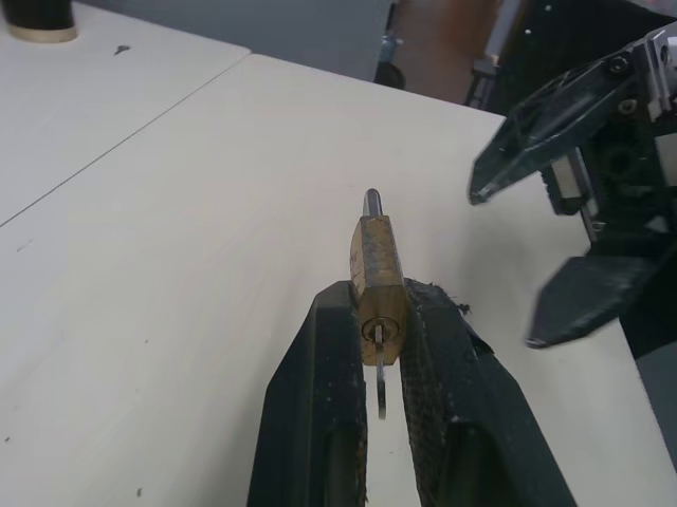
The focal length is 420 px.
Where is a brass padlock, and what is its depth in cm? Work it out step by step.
Location: (378, 277)
Edges: (358, 305), (408, 298)
Span in the image = √((408 − 358)² + (305 − 298)²) = 50 px
Physical span ≈ 1.1 cm
Distance = focal length × physical span ÷ span in the image = 420 × 1.1 ÷ 50 = 9.2 cm
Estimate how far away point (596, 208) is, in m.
0.14
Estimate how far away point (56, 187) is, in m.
0.28
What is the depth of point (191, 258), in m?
0.25
